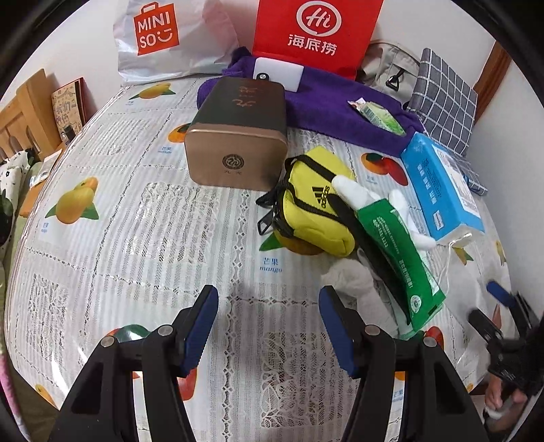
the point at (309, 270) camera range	164 mm
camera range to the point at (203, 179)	179 mm
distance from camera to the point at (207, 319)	95 mm
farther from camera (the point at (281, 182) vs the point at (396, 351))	The point at (281, 182)
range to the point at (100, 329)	112 mm
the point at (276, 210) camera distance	156 mm
